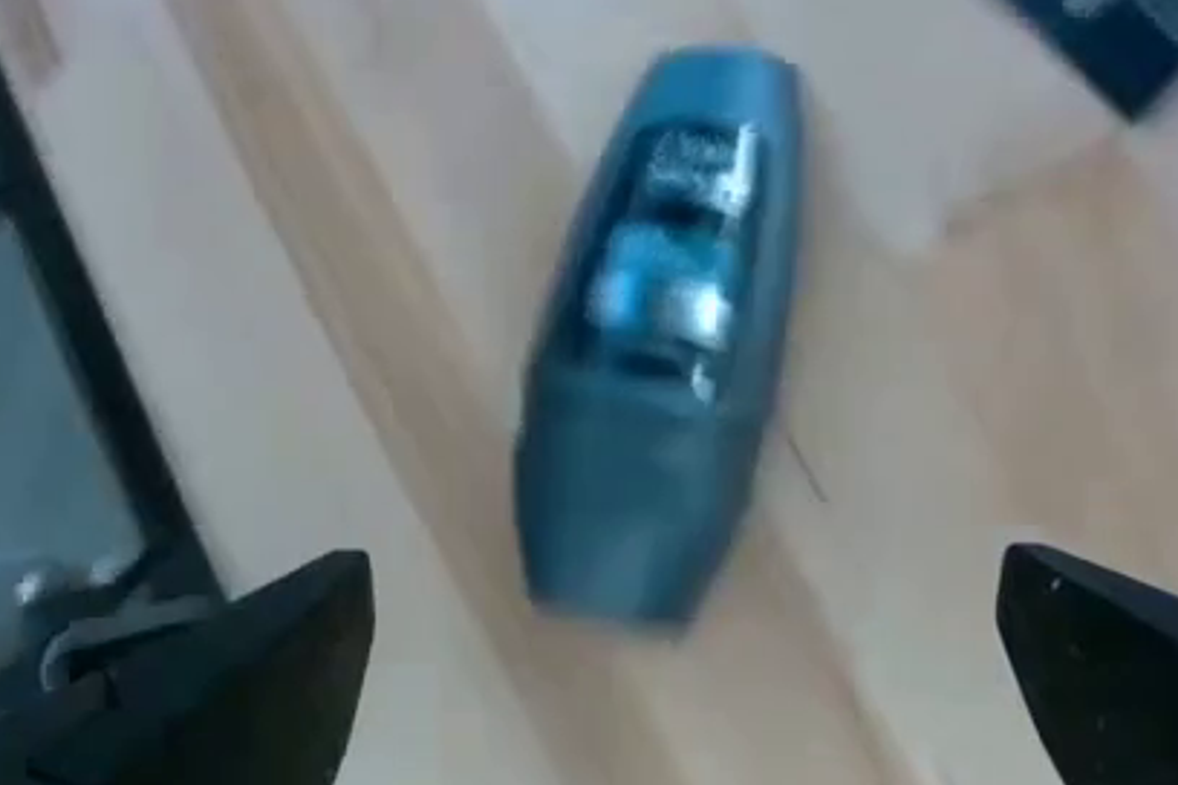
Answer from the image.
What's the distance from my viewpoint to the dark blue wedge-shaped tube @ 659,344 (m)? 0.160 meters
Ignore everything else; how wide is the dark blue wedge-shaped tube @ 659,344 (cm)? 4.3 centimeters
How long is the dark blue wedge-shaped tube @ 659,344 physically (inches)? 4.4 inches
